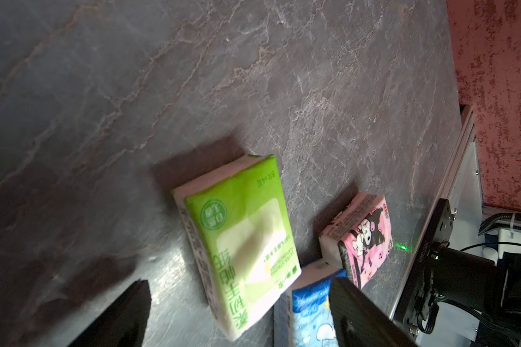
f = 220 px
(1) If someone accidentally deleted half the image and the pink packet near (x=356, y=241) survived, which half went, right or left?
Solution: Left
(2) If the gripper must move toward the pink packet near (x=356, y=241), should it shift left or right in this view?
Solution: Right
